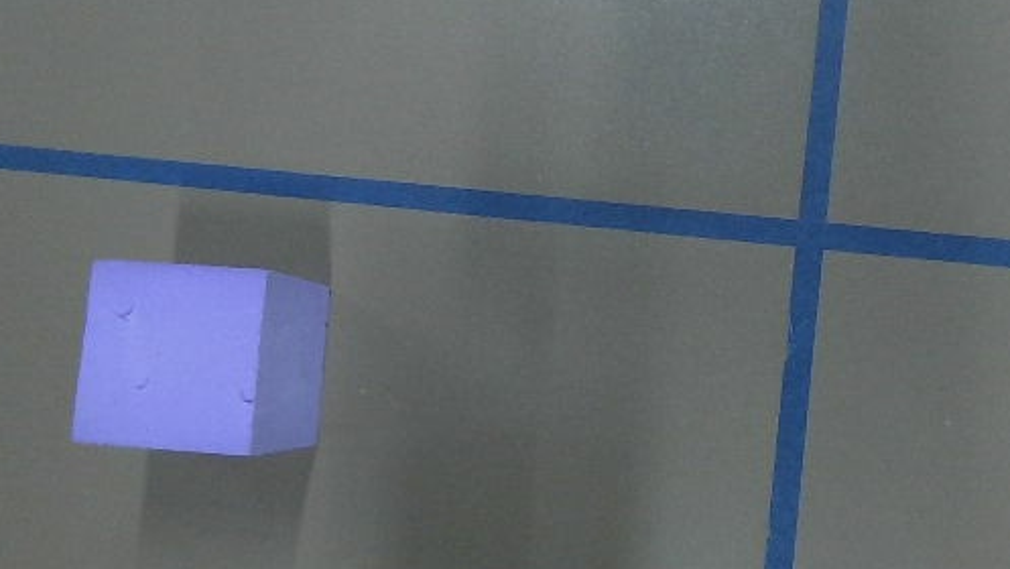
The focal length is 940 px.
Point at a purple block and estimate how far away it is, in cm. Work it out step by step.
Pixel: (202, 356)
Endpoints: (84, 348), (323, 369)
Size in the image = sqrt((323 - 84)^2 + (369 - 348)^2) = 240 px
True size ≈ 8.2 cm
Depth = focal length * true size / size in the image = 940 * 8.2 / 240 = 32.1 cm
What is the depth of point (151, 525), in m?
0.36
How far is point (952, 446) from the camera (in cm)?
33.8
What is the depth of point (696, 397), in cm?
34.8
